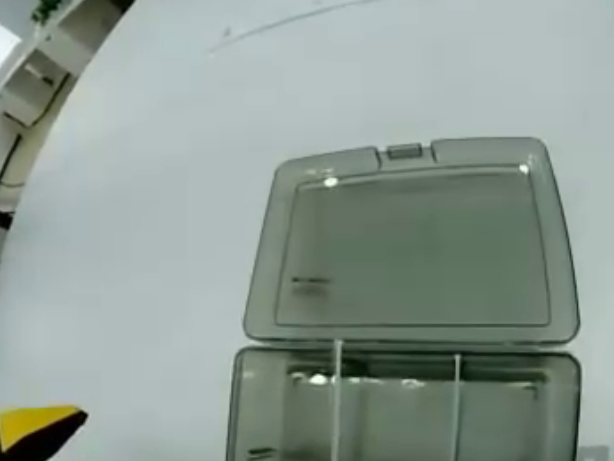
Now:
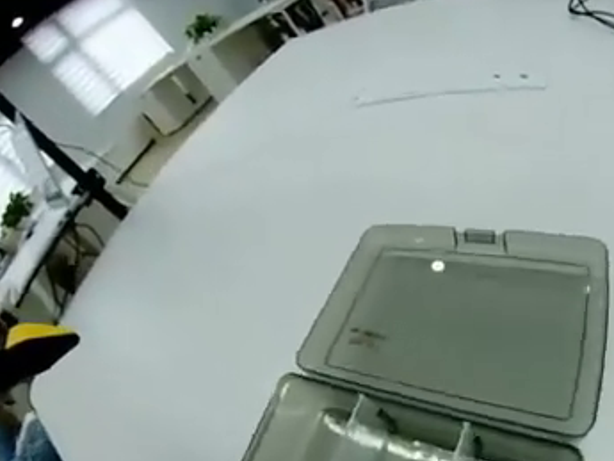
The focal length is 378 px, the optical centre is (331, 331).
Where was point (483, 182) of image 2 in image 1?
[387, 93]
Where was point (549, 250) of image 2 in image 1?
[483, 154]
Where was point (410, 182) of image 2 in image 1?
[307, 107]
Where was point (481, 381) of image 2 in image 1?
[448, 305]
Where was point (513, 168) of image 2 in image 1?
[417, 73]
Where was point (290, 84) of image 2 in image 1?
[150, 37]
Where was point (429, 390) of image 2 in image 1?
[397, 326]
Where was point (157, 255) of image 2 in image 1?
[54, 255]
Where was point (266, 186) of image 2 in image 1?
[148, 147]
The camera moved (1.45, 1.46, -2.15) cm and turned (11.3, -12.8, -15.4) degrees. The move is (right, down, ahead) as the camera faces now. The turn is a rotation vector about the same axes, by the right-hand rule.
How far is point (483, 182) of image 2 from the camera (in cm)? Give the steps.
Same point in image 1: (387, 93)
Lens distortion: too large to triangulate
Depth by eye ≈ 27.1 cm
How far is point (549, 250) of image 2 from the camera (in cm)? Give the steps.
Same point in image 1: (483, 154)
Lens distortion: too large to triangulate
Depth by eye ≈ 18.7 cm
